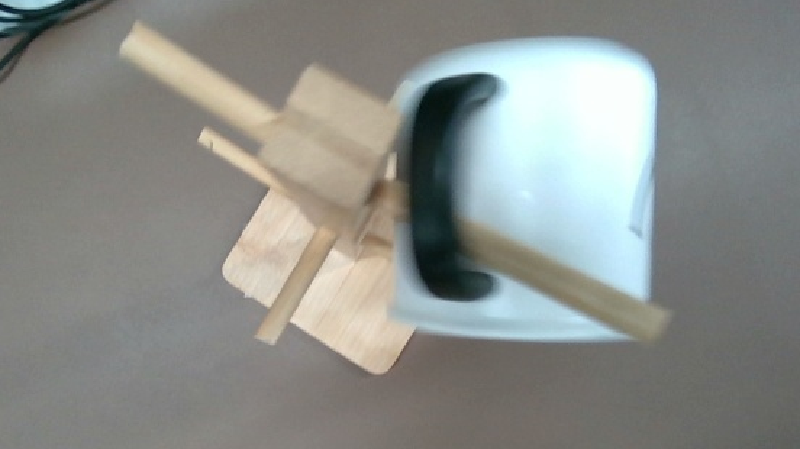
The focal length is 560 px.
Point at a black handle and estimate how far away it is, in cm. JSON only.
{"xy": [450, 97], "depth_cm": 14.6}
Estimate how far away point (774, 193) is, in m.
0.454
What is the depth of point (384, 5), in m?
0.464
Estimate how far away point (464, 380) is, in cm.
46.6
